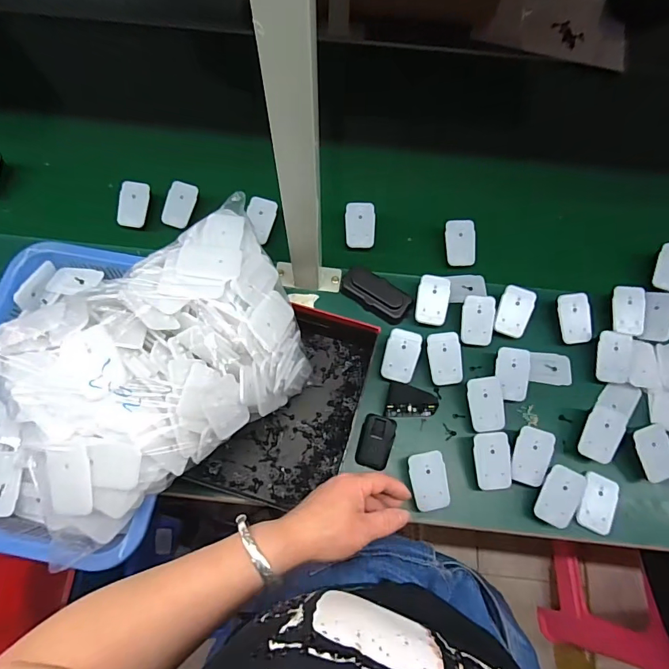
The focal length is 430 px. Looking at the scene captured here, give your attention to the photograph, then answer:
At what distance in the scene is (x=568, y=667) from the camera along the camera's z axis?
1.088m

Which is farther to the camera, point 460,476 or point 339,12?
point 339,12

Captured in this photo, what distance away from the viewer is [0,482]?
47.9cm

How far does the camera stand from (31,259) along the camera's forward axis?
1.760 feet

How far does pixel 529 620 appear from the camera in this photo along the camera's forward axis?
113.1 centimetres

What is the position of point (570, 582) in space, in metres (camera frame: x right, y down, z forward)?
(0.563, 0.592, 1.016)

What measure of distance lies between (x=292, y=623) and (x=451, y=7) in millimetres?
979

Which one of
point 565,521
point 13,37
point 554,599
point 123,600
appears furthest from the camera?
point 554,599

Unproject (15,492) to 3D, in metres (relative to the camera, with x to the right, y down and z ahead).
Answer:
(-0.361, 0.178, 0.480)

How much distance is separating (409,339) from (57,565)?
46.1 centimetres

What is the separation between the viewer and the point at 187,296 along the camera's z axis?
46.2 cm

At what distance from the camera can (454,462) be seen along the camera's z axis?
570 mm

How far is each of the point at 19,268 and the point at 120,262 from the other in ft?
0.374

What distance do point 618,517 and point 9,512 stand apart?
0.724 metres

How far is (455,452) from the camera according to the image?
0.571 meters

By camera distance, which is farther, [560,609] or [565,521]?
[560,609]

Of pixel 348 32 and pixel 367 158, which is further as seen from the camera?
pixel 367 158

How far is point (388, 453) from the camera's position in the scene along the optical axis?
566 millimetres

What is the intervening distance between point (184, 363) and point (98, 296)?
0.123 m

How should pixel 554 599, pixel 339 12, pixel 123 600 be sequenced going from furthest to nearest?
1. pixel 554 599
2. pixel 339 12
3. pixel 123 600

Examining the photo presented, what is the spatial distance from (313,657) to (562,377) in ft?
1.701

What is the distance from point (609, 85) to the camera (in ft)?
2.970

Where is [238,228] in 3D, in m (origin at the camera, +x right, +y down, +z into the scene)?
(-0.114, -0.125, 0.503)
